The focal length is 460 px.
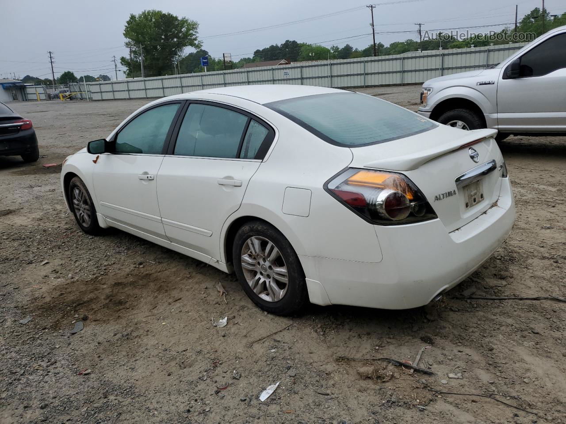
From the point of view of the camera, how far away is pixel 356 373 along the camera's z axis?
8.47ft

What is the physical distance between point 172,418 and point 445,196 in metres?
1.93

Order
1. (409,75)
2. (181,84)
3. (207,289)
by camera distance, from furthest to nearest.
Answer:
(181,84) → (409,75) → (207,289)

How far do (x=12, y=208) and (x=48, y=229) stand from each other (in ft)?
5.18

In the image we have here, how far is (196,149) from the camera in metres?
3.62

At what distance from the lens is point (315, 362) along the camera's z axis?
270cm

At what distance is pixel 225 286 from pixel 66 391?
1.46 meters

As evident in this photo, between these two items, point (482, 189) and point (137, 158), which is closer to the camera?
point (482, 189)

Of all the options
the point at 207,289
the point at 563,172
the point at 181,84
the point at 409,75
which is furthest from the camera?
the point at 181,84

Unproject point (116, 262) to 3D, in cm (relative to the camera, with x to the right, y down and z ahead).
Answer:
(-163, 49, 449)

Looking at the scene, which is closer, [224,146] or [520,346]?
[520,346]

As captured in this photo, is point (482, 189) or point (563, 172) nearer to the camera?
point (482, 189)

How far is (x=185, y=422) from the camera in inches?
91.7

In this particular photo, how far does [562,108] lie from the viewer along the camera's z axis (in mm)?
6660

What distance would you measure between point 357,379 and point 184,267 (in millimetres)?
2199

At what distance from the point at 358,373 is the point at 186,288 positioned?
1761 millimetres

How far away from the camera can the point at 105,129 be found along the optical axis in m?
16.7

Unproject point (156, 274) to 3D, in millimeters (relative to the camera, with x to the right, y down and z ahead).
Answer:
(-1138, 564, 4141)

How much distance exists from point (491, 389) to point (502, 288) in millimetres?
1203

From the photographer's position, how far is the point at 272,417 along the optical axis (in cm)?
231

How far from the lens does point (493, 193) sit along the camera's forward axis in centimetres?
321

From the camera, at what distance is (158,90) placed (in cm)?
4434

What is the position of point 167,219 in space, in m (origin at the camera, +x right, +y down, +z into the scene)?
(-0.96, 0.06, 3.82)
